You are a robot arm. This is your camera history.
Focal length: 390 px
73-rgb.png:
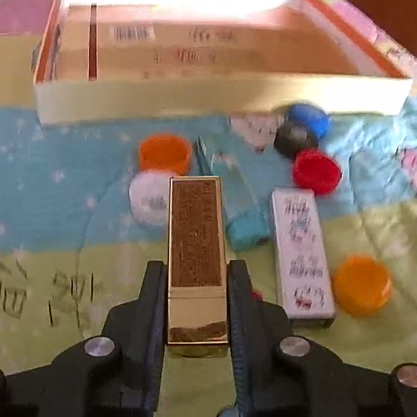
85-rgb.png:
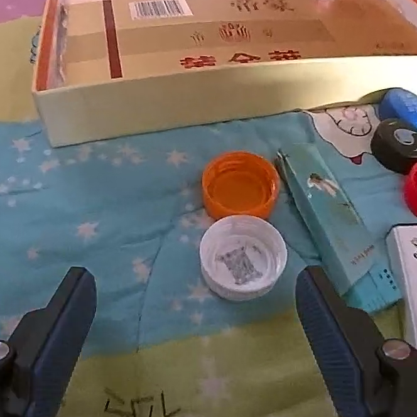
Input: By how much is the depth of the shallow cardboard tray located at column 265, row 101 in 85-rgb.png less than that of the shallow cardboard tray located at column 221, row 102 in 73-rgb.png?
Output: 8cm
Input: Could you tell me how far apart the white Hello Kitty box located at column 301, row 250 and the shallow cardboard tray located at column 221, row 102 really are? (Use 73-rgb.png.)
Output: 12cm
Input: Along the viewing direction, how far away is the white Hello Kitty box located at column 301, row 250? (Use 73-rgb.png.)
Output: 18cm
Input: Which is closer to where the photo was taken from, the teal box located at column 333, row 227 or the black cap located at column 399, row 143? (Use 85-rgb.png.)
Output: The teal box
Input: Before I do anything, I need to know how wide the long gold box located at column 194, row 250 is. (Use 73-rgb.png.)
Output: 2cm
